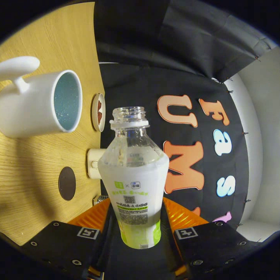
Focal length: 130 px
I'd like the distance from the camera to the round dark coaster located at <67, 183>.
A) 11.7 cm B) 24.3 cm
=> B)
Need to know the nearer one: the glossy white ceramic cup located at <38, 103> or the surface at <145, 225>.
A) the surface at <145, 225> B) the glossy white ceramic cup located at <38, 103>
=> B)
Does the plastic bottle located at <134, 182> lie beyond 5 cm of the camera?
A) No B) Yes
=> B)
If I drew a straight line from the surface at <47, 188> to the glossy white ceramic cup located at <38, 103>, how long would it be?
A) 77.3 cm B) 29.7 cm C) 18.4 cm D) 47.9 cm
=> C)
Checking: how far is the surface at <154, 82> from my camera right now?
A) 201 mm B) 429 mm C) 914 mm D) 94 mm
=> C)
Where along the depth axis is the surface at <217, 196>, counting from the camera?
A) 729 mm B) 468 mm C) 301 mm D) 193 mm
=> A)
